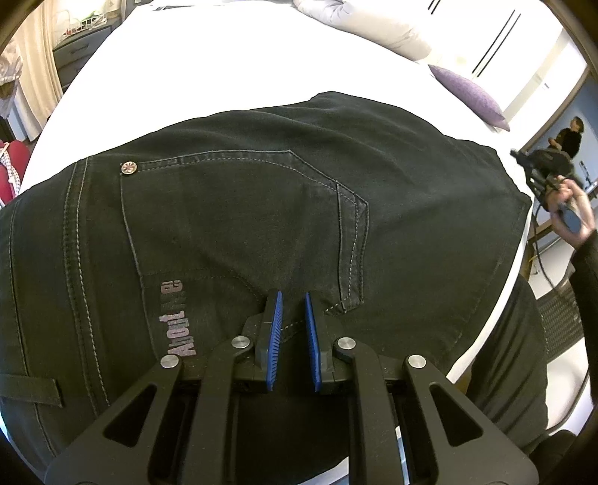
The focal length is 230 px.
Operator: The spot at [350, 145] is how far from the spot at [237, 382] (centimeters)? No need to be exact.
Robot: 17 cm
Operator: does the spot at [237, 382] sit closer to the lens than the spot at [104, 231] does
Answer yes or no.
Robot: Yes
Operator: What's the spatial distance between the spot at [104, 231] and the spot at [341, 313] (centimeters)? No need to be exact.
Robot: 15 cm
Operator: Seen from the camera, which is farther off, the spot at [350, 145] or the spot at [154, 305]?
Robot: The spot at [350, 145]
